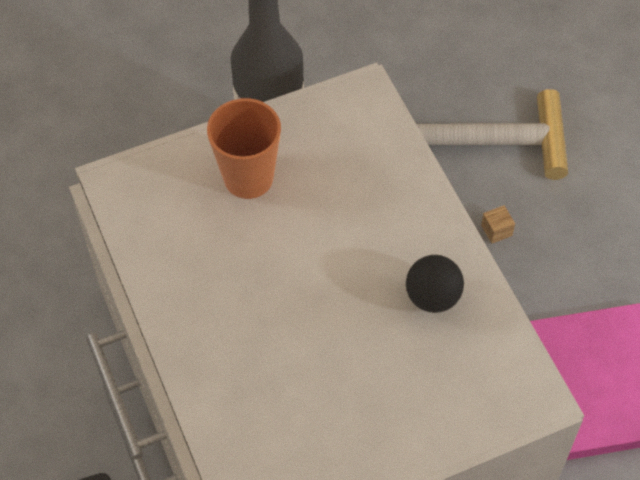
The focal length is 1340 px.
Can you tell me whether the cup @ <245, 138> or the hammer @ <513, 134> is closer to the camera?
That's the cup.
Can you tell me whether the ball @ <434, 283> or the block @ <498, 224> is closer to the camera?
That's the ball.
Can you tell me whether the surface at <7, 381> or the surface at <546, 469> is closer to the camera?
That's the surface at <546, 469>.
